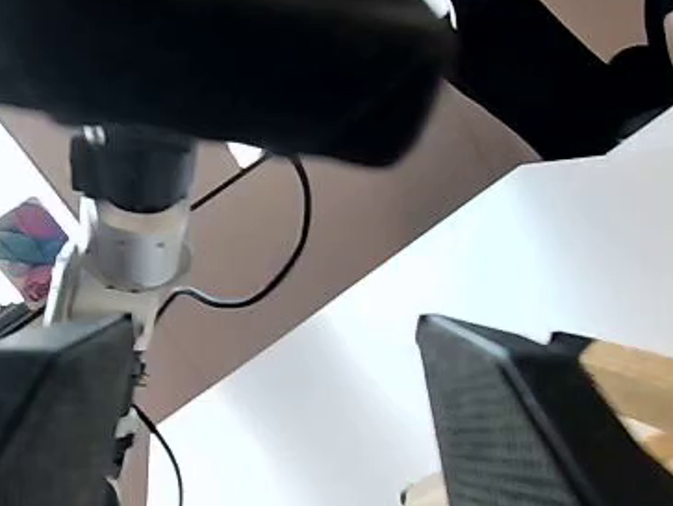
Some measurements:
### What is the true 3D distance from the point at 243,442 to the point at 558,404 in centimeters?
Roughly 57.0 centimeters in a straight line.

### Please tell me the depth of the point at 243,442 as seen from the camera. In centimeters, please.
59.0 centimeters, roughly.

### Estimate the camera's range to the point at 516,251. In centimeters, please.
Roughly 66.3 centimeters.

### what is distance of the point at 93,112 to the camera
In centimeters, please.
Depth: 11.3 centimeters.

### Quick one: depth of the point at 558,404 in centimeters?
Roughly 6.8 centimeters.

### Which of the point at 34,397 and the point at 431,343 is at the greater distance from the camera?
The point at 431,343.

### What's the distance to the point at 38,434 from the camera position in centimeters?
That's 6.1 centimeters.

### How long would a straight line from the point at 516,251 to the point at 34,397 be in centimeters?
Around 64.6 centimeters, point to point.

